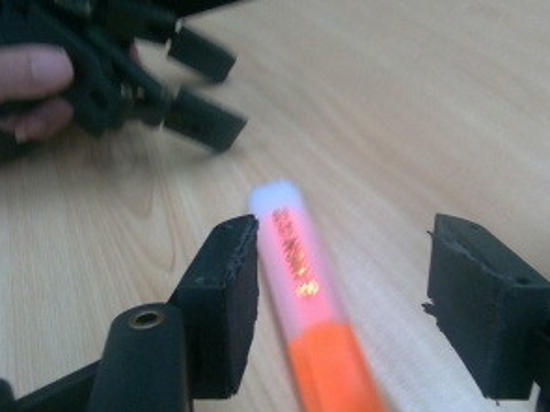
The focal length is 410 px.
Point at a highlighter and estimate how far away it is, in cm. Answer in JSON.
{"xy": [332, 373], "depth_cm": 14.0}
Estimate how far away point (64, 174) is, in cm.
23.5
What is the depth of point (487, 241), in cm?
8.6
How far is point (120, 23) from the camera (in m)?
0.229
